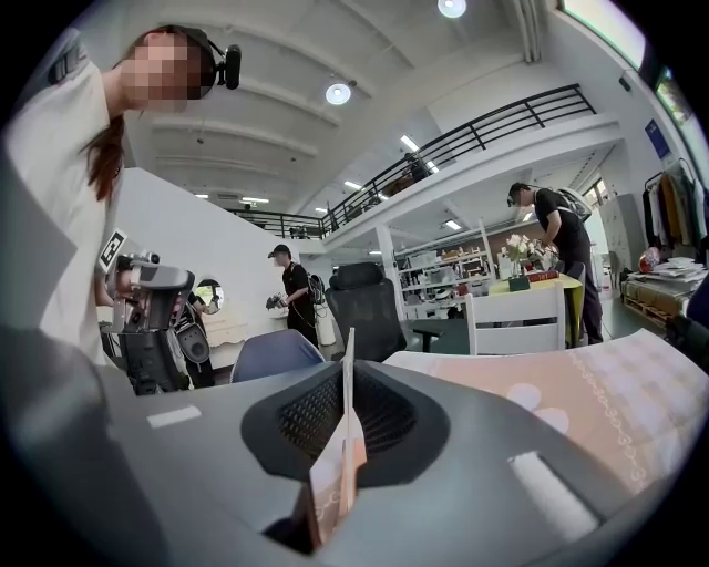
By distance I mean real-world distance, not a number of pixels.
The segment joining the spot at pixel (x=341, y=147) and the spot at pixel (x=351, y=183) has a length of 1.95 metres.
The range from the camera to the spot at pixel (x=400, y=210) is 3.40 metres.
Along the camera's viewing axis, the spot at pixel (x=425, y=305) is 3.61 metres out.
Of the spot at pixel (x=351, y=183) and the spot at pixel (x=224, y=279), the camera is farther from the spot at pixel (x=351, y=183).
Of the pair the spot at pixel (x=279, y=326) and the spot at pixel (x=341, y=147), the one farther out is the spot at pixel (x=341, y=147).
